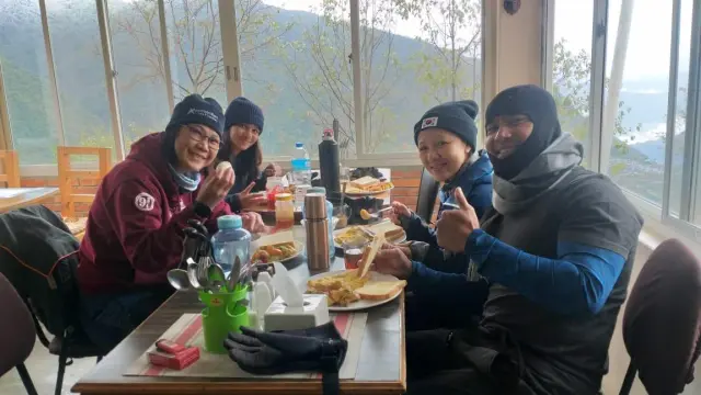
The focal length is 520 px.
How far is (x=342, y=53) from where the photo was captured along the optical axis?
3.69 m

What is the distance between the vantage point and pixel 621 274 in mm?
1184

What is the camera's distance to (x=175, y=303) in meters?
1.22

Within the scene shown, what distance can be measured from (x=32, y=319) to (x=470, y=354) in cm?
119

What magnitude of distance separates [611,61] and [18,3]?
4.02 meters

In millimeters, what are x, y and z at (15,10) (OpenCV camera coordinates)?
(-2485, -1387, 3828)

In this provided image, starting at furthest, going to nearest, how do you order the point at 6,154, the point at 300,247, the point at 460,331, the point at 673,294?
the point at 6,154, the point at 300,247, the point at 460,331, the point at 673,294

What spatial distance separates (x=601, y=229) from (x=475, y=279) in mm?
445

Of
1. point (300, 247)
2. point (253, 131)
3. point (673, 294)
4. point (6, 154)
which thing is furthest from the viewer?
point (6, 154)

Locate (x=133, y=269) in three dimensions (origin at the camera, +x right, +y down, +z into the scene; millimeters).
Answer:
(-697, 230, 1651)

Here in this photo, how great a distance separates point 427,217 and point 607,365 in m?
1.28

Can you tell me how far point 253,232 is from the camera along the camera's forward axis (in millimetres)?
1798

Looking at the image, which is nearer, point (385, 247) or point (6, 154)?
point (385, 247)

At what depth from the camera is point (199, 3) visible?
3.70 meters

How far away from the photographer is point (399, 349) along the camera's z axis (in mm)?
951

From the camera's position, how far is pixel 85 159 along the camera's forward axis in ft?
13.1

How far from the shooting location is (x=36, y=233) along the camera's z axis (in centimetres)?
161

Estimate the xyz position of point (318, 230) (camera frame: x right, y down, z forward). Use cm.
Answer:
(-9, 9, 143)

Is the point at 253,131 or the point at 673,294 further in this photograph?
the point at 253,131

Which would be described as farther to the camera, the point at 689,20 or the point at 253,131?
the point at 253,131

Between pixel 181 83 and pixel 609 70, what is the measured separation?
9.46 feet

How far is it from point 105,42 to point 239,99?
5.41ft

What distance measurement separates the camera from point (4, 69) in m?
3.92
